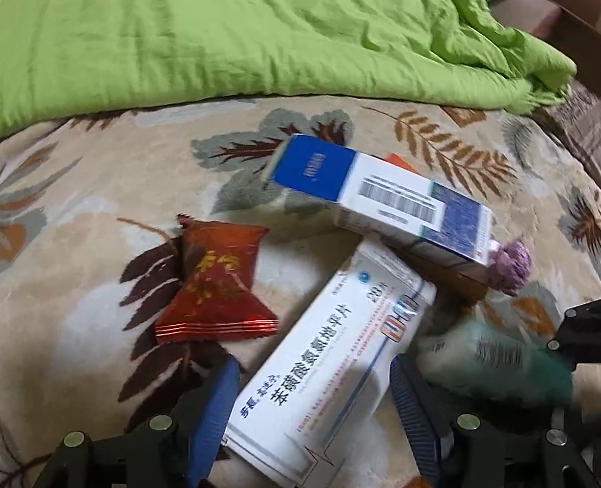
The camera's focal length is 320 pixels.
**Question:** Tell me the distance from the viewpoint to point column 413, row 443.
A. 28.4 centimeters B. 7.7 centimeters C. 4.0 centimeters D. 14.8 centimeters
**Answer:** B. 7.7 centimeters

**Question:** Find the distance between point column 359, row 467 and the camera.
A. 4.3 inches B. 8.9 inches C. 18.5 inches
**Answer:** A. 4.3 inches

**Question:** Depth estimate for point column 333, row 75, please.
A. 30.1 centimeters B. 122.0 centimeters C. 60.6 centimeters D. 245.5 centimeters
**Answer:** A. 30.1 centimeters

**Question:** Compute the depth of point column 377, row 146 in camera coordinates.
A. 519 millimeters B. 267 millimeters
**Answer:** B. 267 millimeters

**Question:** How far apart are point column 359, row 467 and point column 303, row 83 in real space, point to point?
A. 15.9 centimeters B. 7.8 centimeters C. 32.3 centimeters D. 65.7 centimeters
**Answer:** C. 32.3 centimeters

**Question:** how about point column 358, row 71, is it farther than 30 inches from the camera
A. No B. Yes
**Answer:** A. No

